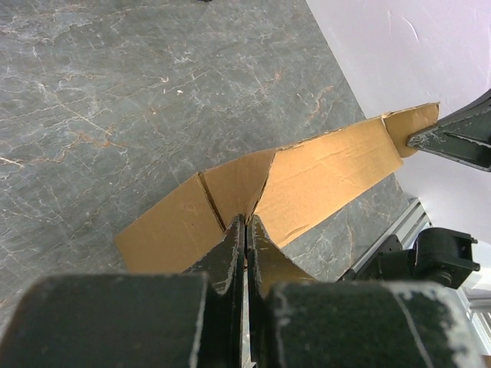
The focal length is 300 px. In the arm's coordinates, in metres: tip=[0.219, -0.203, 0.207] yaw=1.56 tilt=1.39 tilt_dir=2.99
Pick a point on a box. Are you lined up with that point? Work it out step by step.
Box: pixel (295, 184)
Where the gripper would land if lowered straight down: (150, 267)
Gap right in the image ≈ 0.053 m
Gap up in the image ≈ 0.043 m
Image right, in the arm's axes = (cos(yaw), sin(yaw)) = (cos(1.56), sin(1.56)) = (0.011, 1.000)
Image up, in the arm's axes = (-sin(yaw), cos(yaw)) = (-1.000, 0.011)
Move = gap right × image right + gap up × image up = 0.053 × (0.011, 1.000) + 0.043 × (-1.000, 0.011) = (-0.042, 0.053) m
Target = tip + move = (0.219, -0.203) + (-0.042, 0.053) = (0.177, -0.150) m
Distance to move = √((-0.042)² + 0.053²) = 0.068 m
Lined up (within 0.02 m)? 0.068 ≥ 0.02, so no
